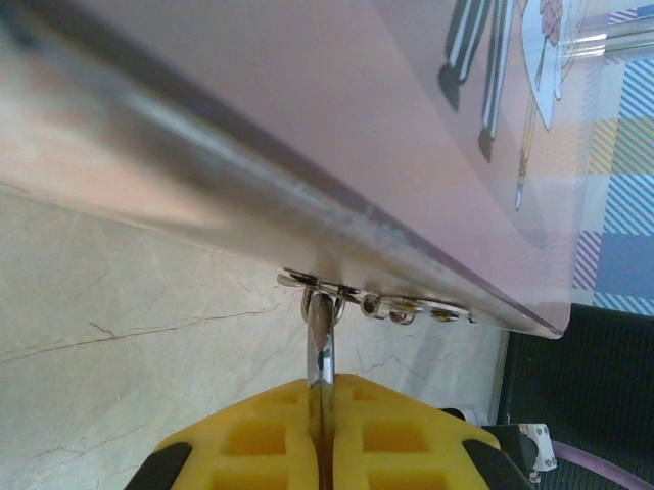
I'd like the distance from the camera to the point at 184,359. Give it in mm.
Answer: About 121 mm from the camera.
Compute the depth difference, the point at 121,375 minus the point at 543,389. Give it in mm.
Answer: About -312 mm.
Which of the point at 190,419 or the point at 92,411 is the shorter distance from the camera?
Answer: Going with the point at 92,411.
